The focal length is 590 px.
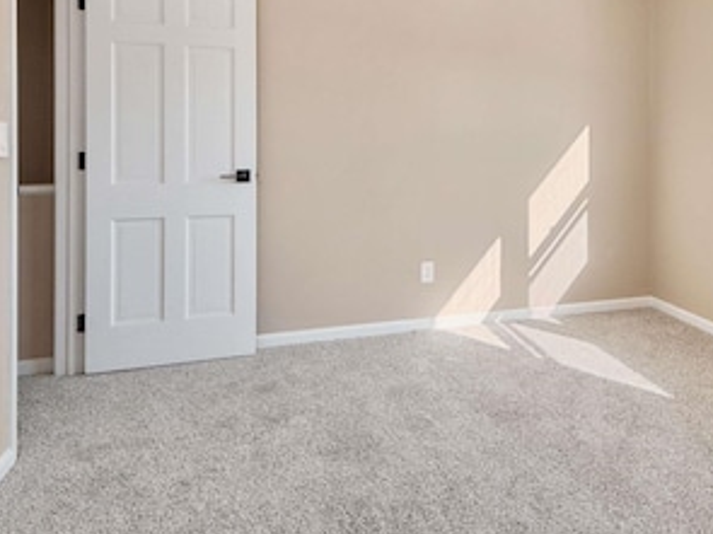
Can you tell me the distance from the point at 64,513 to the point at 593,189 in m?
3.28

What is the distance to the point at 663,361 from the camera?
311cm

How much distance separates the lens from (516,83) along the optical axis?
12.0 feet

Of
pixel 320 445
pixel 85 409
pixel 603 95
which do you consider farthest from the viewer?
pixel 603 95

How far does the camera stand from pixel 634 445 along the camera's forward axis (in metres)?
2.33

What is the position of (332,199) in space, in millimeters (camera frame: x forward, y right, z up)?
(3674, -101, 445)

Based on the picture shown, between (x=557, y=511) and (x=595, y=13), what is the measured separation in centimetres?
318

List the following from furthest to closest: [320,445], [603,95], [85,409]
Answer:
[603,95] > [85,409] > [320,445]

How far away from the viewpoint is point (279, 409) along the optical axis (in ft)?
9.71

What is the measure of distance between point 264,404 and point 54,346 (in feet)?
4.20

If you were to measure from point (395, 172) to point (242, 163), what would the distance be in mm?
902

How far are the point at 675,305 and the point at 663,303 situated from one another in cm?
14

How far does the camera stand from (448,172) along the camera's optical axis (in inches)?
147

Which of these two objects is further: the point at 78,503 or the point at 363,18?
the point at 363,18

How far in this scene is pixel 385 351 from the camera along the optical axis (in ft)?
11.7

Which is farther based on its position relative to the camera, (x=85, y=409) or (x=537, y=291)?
(x=537, y=291)

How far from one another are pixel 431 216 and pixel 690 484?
2164mm

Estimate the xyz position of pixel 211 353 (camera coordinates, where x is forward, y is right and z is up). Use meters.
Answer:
(3.61, -0.72, -0.42)

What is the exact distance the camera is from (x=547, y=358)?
3.30 metres

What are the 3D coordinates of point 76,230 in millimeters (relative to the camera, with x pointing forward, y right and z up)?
(3440, -1381, 245)

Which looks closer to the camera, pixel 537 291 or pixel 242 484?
pixel 242 484

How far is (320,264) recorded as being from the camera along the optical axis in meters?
3.73

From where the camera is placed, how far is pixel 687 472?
6.94 ft
